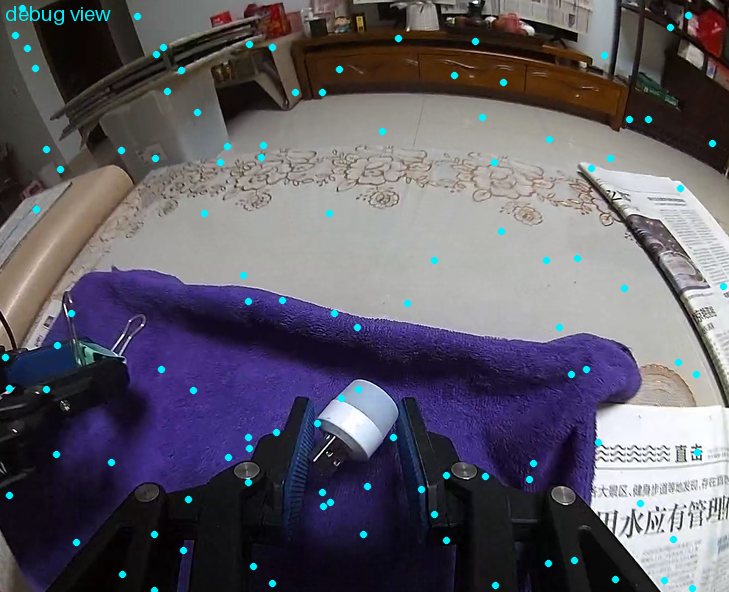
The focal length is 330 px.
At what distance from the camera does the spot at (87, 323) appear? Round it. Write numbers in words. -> eighteen centimetres
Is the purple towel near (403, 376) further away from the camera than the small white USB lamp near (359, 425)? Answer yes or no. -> yes
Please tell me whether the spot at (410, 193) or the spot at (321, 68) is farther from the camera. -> the spot at (321, 68)
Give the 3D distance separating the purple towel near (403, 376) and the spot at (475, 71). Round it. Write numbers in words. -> one hundred seventy-seven centimetres
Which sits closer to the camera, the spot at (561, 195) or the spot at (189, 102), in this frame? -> the spot at (561, 195)
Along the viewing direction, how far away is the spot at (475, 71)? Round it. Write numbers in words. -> one hundred thirty-four centimetres
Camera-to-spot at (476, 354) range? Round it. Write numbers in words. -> twelve centimetres
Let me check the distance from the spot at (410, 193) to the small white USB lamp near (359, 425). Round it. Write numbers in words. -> nineteen centimetres
